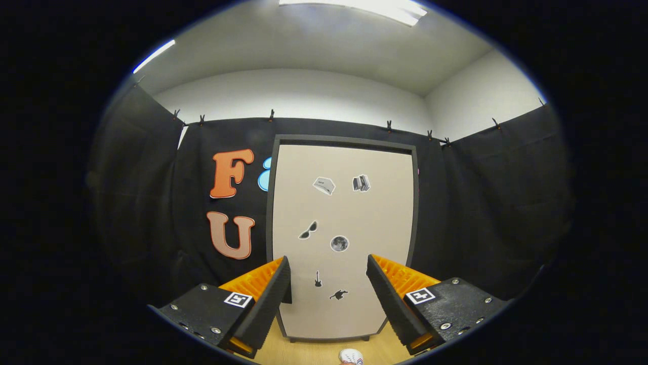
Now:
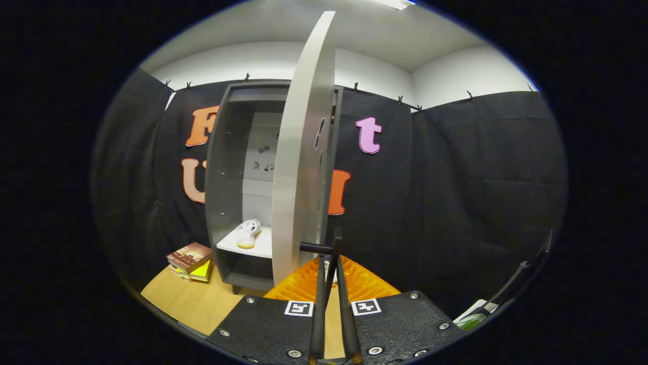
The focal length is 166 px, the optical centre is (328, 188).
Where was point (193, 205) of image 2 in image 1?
[225, 259]
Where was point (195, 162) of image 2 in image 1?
[224, 217]
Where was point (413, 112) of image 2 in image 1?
[442, 146]
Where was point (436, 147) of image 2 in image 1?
[469, 182]
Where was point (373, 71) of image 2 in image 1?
[393, 103]
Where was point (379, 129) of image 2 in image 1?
[418, 170]
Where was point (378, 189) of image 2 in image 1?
[421, 231]
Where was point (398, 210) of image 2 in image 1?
[439, 247]
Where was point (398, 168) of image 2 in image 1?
[437, 207]
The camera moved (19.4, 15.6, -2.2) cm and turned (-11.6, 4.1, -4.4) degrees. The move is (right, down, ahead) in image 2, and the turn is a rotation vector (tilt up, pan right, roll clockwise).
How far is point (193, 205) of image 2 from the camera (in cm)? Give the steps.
Match in image 1: (225, 259)
Lens distortion: too large to triangulate
Estimated depth ~ 76.0 cm
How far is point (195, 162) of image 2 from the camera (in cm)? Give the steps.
Match in image 1: (224, 217)
Lens distortion: too large to triangulate
Estimated depth ~ 73.7 cm
